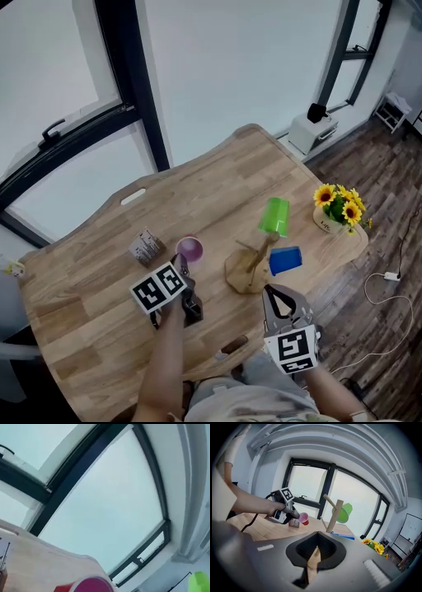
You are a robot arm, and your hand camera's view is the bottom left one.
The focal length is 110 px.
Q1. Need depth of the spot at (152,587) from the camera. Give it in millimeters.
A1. Estimated at 2603 millimeters.

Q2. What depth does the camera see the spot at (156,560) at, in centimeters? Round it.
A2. 243 centimeters.

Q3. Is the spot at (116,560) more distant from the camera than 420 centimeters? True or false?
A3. false

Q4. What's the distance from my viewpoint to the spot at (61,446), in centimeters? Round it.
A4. Estimated at 68 centimeters.

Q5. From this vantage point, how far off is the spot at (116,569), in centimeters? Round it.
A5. I'd estimate 181 centimeters.

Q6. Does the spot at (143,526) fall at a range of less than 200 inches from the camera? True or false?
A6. true

